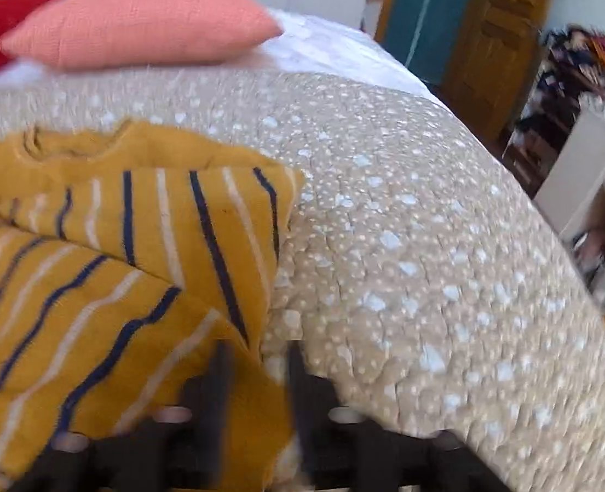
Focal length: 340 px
Who's farther from the camera here, pixel (268, 233) or pixel (207, 461)?
Answer:
pixel (268, 233)
How far from the camera would you say pixel (436, 36) is? Report lengths in cm.
Answer:
245.8cm
Say the depth of pixel (401, 223). Report lengths in cm.
Answer:
25.0cm
Guess how far pixel (164, 298) is from the lens. Report lengths in cm.
Answer:
13.2cm
What's nearer the camera in this picture, pixel (343, 120) or pixel (255, 205)?
Answer:
pixel (255, 205)
